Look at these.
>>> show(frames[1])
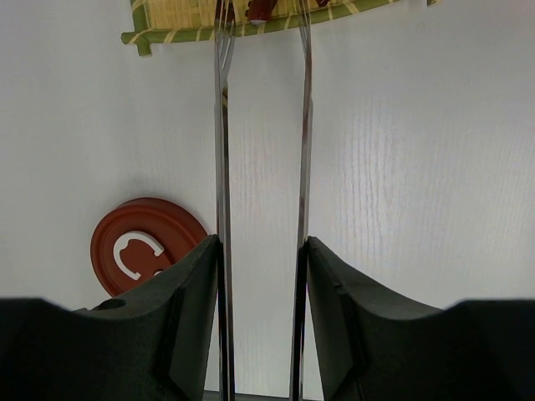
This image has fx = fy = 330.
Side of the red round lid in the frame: left.
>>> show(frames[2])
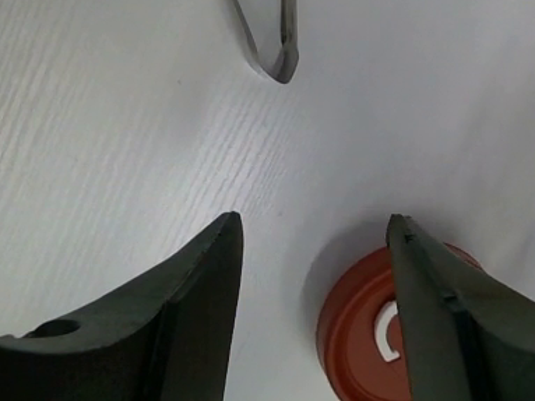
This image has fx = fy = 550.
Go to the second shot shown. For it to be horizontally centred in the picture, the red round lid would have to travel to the left.
